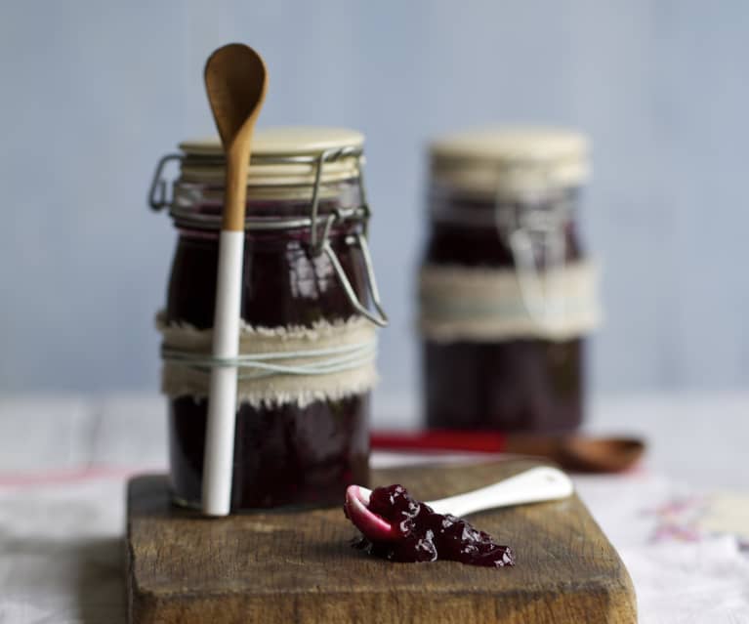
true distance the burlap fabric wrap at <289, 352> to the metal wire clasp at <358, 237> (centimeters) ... 6
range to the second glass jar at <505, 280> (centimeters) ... 113
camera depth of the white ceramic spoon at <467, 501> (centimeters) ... 81
